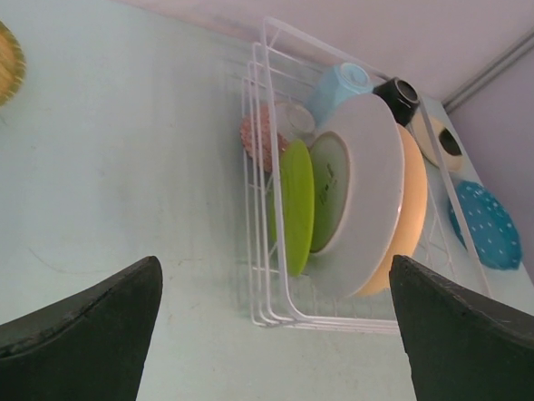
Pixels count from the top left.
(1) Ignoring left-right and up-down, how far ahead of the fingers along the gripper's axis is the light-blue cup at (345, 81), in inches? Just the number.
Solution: 15.0
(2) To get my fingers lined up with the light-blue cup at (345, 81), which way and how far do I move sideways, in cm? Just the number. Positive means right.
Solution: 9.0
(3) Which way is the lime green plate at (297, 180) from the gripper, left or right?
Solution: right
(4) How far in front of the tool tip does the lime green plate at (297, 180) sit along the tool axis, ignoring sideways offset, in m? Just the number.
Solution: 0.189
